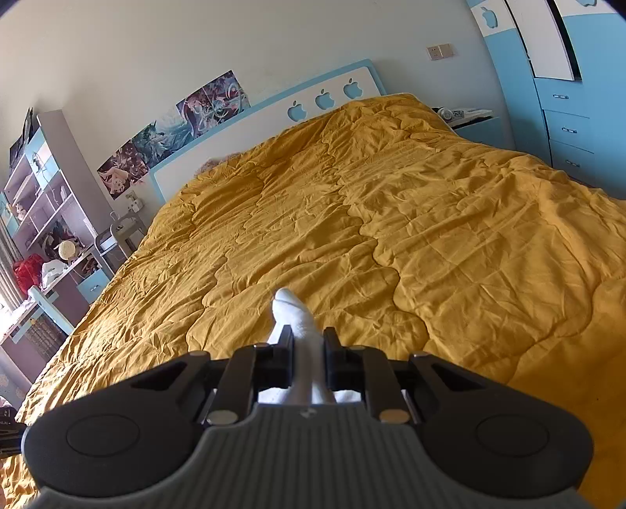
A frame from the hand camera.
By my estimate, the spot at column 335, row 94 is 1.41 m from the camera.
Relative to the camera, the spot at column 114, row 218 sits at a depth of 1.82 m.
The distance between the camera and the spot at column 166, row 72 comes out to 1.38 m.
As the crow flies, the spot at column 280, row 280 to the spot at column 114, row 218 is 1.98 m.
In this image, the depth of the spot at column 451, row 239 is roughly 0.38 m.
